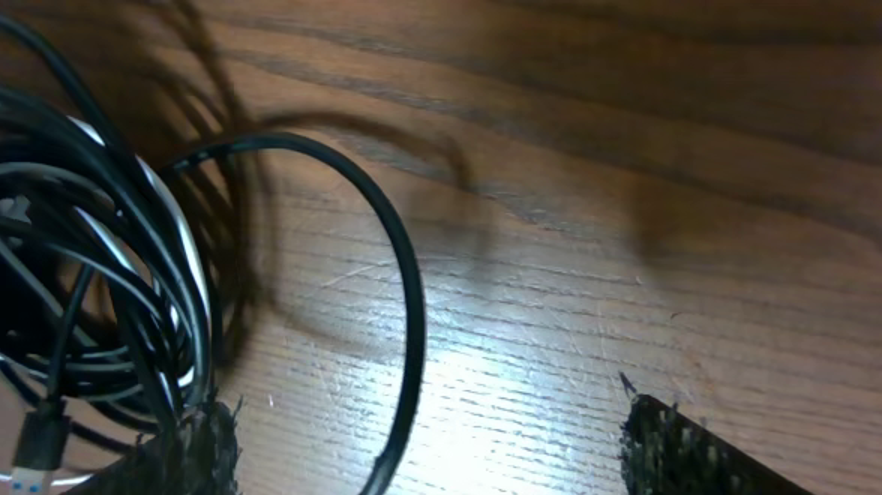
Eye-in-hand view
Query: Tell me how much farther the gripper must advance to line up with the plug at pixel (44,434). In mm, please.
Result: The fingertips would come level with the plug at pixel (44,434) after a forward move of 54mm.
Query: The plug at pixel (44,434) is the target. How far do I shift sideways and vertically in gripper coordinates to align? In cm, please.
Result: The in-plane displacement from the gripper axis to the plug at pixel (44,434) amounts to 12.9cm left and 4.9cm down.
